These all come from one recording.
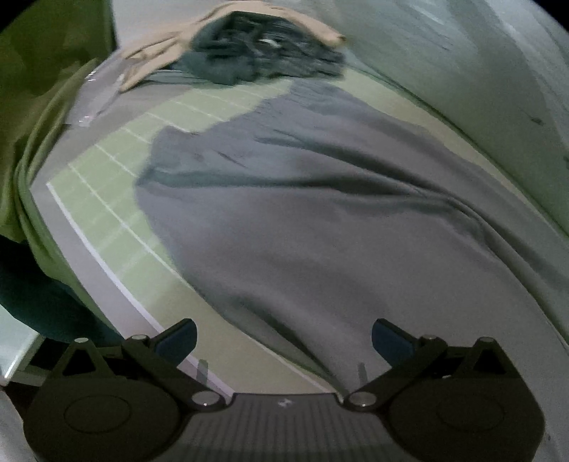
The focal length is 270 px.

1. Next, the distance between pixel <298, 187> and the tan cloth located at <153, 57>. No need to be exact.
roughly 43 centimetres
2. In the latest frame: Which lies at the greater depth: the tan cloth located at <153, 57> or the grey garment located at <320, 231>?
the tan cloth
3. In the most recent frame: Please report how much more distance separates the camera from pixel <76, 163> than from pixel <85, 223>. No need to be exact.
roughly 4 centimetres
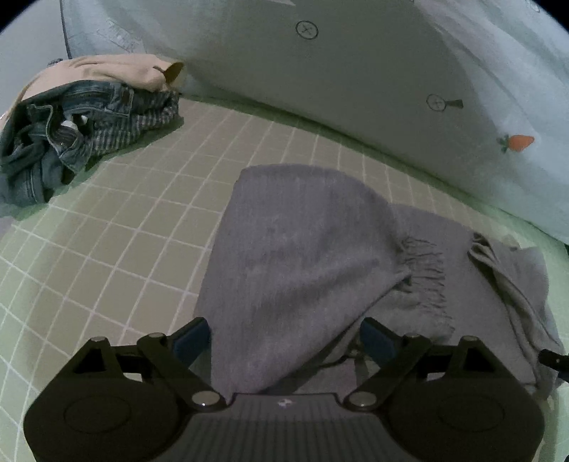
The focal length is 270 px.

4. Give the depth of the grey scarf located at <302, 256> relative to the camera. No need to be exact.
roughly 19 centimetres
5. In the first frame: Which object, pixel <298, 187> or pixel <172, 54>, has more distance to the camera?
pixel <172, 54>
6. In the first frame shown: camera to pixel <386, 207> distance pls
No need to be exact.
roughly 25 centimetres
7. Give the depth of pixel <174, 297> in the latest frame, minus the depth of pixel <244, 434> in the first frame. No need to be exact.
16 centimetres
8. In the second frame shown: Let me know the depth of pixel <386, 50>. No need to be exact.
roughly 23 centimetres
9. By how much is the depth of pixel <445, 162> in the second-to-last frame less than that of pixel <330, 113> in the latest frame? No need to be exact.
7 centimetres
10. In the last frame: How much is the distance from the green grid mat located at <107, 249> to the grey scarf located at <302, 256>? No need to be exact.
roughly 19 centimetres
